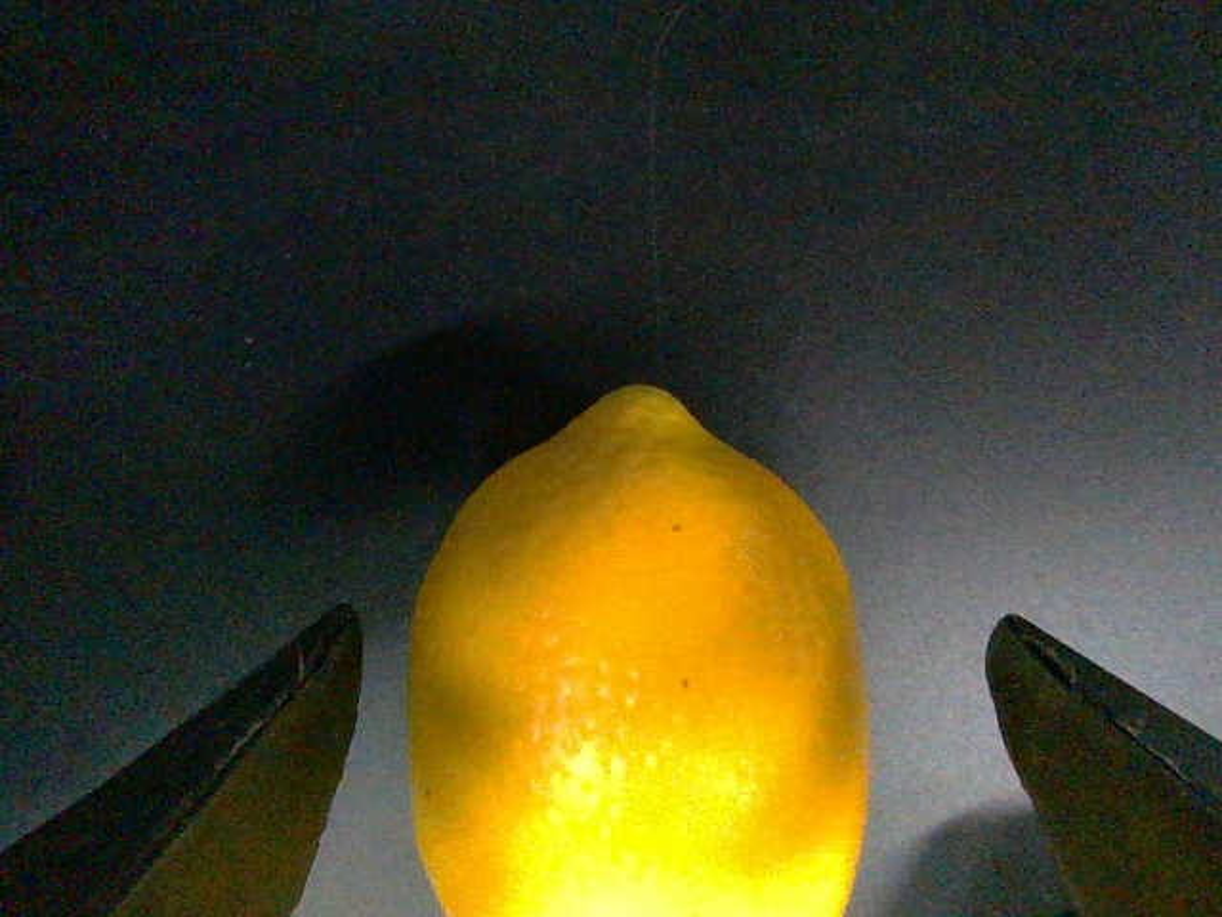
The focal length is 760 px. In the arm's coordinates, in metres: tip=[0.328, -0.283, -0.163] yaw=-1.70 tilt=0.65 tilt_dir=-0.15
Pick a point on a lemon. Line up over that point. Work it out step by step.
Lemon: pixel (642, 671)
Spot straight below the gripper: (671, 638)
Offset right in the picture: about -0.005 m
Offset up in the picture: about -0.002 m
Picture right, in the arm's axes = (cos(yaw), sin(yaw)) = (cos(-1.70), sin(-1.70)) = (-0.129, -0.992)
Picture up, in the arm's axes = (-sin(yaw), cos(yaw)) = (0.992, -0.129)
Move = offset right * picture right + offset up * picture up = -0.005 * (-0.129, -0.992) + (-0.002) * (0.992, -0.129) = (-0.001, 0.005) m
Target = tip + move = (0.328, -0.283) + (-0.001, 0.005) = (0.327, -0.278) m
Distance to move = sqrt((-0.001)^2 + 0.005^2) = 0.005 m
Lined up before the move (within 0.02 m)? 0.005 < 0.02, so yes
